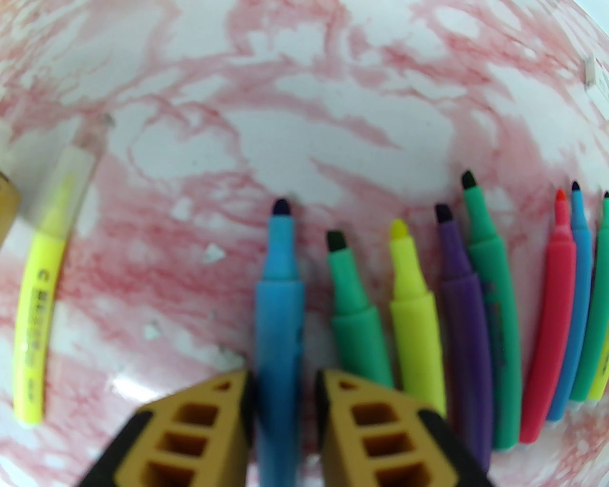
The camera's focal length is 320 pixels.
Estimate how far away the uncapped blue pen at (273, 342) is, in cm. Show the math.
True size ≈ 1.4 cm
Edges: (254, 342), (302, 343)
Apparent size = sqrt((302 - 254)^2 + (343 - 342)^2) = 48 px
Depth = focal length * true size / apparent size = 320 * 1.4 / 48 = 9.3 cm
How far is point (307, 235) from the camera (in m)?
0.105
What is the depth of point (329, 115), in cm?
11.2
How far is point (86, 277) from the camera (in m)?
0.103
